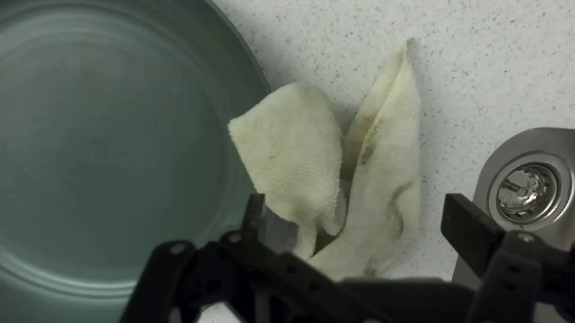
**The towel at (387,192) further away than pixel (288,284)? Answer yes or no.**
yes

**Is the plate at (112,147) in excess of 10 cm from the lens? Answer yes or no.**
yes

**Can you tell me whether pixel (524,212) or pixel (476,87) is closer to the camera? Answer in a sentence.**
Out of pixel (524,212) and pixel (476,87), closest to the camera is pixel (476,87).

